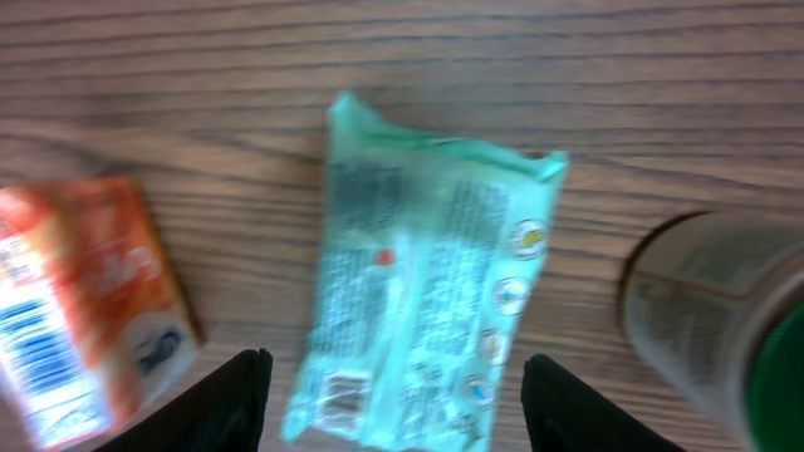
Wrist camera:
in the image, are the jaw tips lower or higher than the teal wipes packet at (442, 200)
The jaw tips are lower in the image.
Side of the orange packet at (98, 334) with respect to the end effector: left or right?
Left.
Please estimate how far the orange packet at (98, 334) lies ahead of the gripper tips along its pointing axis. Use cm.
Estimated 2 cm.
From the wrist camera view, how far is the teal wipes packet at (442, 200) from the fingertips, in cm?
6 cm in a straight line.
